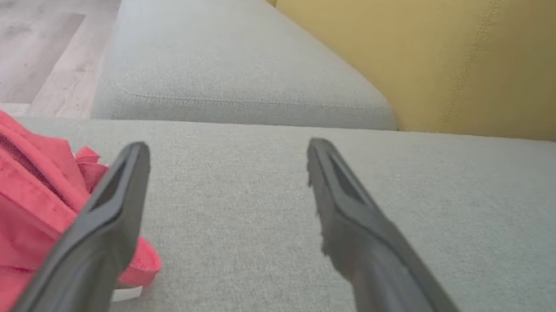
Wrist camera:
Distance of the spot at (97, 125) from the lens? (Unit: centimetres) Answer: 44.8 cm.
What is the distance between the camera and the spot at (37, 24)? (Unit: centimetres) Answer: 183.9 cm.
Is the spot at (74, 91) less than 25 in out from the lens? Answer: No.
